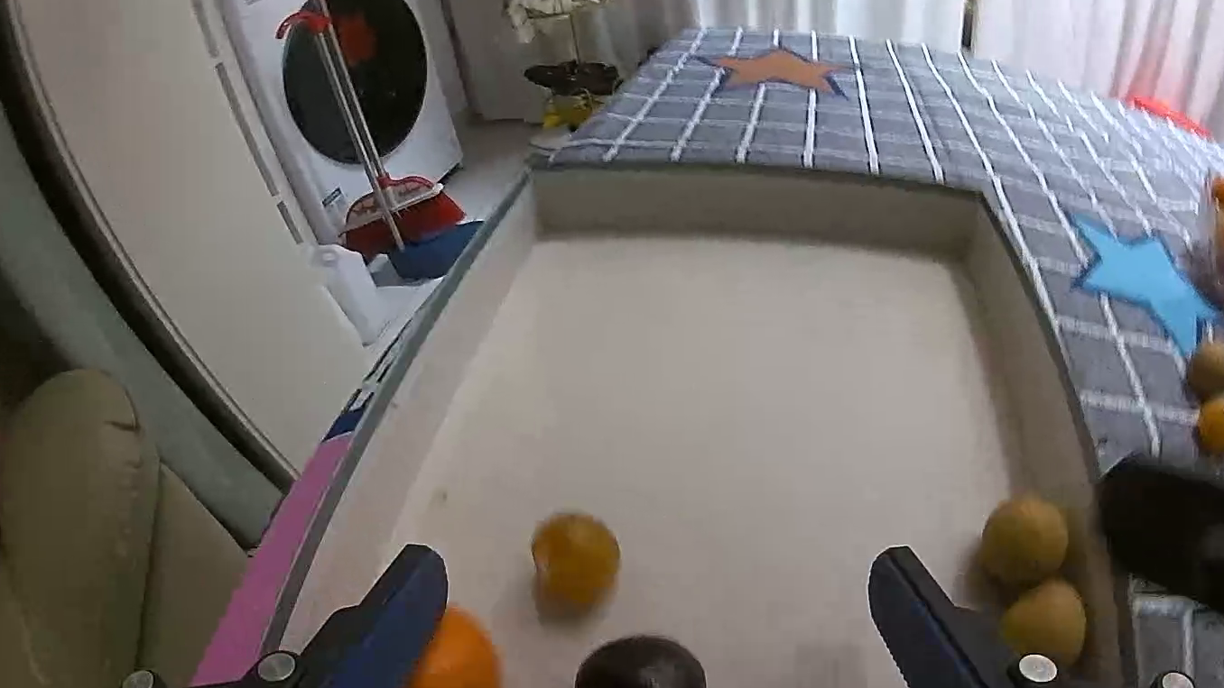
<question>Which side edge of the image does the small yellow fruit at (572, 550) fail to be nearer to than the yellow-green fruit at (1044, 619), left or right?</question>
<answer>right</answer>
<question>Suppose a tracker confused the two and placed the small yellow fruit at (572, 550) at the yellow-green fruit at (1044, 619)'s location. In the image, is its error toward the left or right?</question>
<answer>right</answer>
